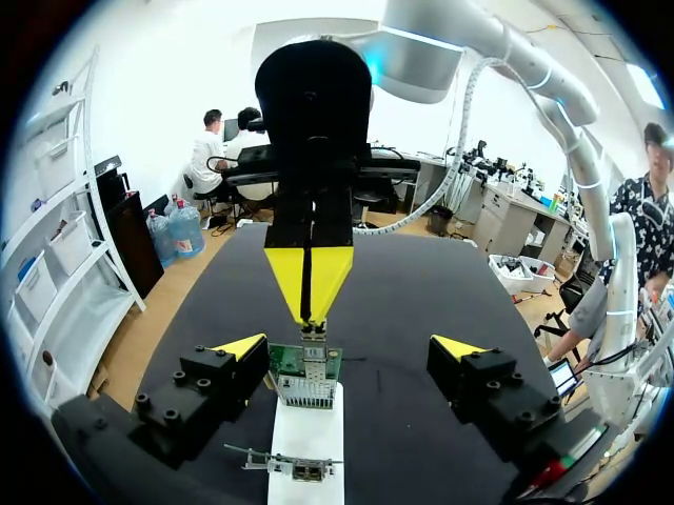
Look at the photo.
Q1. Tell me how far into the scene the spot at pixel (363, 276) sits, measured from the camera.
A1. ~441 millimeters

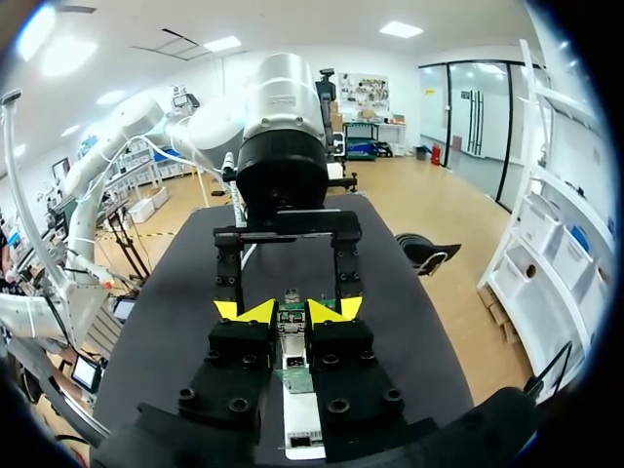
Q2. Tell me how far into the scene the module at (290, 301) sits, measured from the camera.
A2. ~213 millimeters

